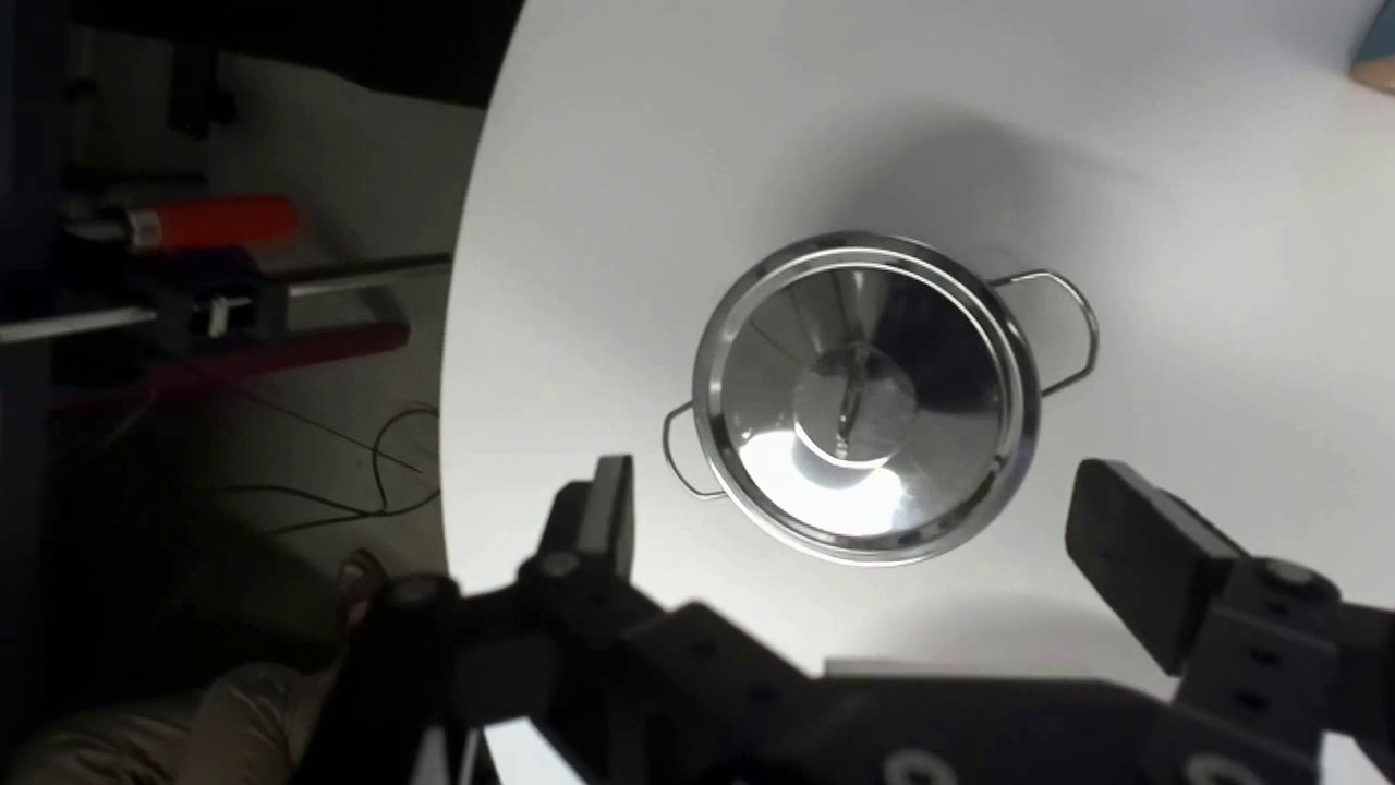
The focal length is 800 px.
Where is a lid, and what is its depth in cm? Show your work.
Pixel: (869, 394)
Edge pixels: (718, 307), (1013, 491)
Size in pixels = √((1013 − 718)² + (491 − 307)²) = 348 px
Physical size ≈ 9.6 cm
Depth = focal length × physical size / size in pixels = 800 × 9.6 / 348 = 22.1 cm
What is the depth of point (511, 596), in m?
0.12
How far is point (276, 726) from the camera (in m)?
1.09
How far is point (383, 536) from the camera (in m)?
1.42
